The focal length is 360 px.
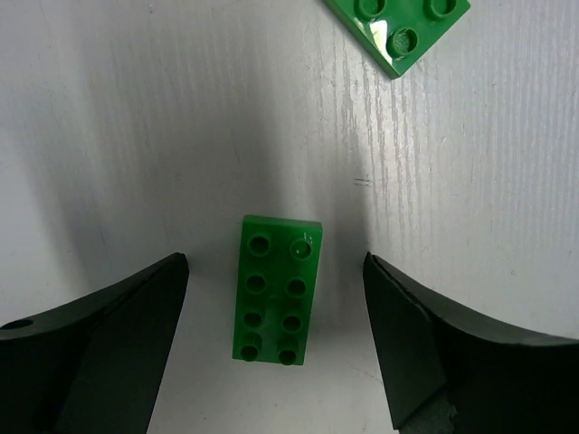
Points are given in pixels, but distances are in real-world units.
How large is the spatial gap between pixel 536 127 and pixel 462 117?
0.095 ft

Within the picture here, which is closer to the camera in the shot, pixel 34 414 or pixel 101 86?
pixel 34 414

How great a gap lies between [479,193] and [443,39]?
60mm

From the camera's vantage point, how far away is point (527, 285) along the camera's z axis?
153 mm

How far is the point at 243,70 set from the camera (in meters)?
0.13

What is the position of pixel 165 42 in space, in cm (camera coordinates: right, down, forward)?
(-4.5, -6.4, 12.6)

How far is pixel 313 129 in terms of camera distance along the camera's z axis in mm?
134

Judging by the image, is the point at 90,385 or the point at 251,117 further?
the point at 251,117

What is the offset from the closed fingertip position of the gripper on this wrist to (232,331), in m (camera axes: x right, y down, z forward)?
(-0.020, 0.033, 0.011)

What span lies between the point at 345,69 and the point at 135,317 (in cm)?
10.8

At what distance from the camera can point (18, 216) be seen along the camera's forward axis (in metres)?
0.14

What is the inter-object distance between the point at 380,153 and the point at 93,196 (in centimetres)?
11.6

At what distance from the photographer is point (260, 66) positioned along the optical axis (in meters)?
0.13

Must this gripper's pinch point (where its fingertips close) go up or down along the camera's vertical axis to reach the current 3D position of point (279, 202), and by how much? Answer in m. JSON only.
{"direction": "up", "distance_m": 0.025}

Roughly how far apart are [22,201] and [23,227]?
0.01 m

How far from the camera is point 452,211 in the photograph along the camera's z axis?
14.4cm

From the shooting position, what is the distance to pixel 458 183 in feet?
0.46

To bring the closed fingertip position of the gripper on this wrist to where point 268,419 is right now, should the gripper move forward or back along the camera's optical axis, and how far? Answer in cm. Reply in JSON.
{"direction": "forward", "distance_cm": 2.6}

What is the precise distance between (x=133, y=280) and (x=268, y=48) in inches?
3.60

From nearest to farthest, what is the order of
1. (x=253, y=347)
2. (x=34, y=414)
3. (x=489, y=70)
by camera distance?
(x=34, y=414)
(x=489, y=70)
(x=253, y=347)

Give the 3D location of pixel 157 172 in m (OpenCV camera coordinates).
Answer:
(-0.052, -0.020, 0.139)

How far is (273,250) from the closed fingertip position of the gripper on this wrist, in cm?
1.1

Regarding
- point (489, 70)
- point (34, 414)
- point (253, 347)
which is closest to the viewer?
point (34, 414)

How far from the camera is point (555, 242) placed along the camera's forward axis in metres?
0.15

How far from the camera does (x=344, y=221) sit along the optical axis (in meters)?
0.14

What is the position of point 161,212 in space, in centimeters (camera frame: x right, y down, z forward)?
(-5.2, -0.4, 14.4)

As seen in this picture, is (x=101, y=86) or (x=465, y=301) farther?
(x=465, y=301)
